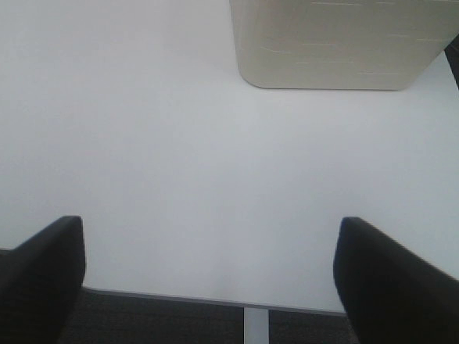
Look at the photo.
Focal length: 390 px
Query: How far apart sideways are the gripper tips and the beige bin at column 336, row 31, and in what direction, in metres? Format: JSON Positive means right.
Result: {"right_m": 0.125}
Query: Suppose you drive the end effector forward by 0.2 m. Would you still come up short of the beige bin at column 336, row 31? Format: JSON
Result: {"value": true}
